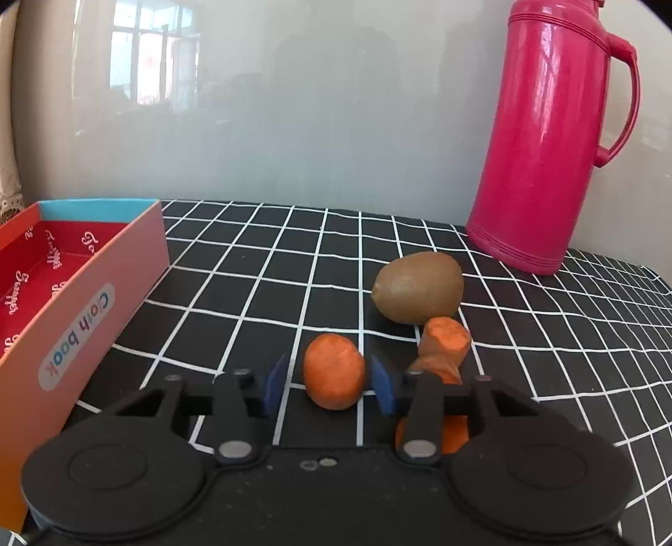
Q1. hey which is further back, pixel [484, 234] or pixel [254, 354]
A1. Of pixel [484, 234] and pixel [254, 354], the camera is farther from pixel [484, 234].

Q2. Which is closer: pixel [226, 291], pixel [336, 68]?
A2. Checking pixel [226, 291] against pixel [336, 68], the one with less depth is pixel [226, 291].

Q3. How far does pixel [518, 284] lie from the point of view of this shot, in m?
A3. The range from the camera to pixel [518, 284] is 0.270 m.

Q4. So is pixel [504, 93] further from the camera than 0.5 m, would you say? Write 1 for yes and 0 for no.
A4. 0

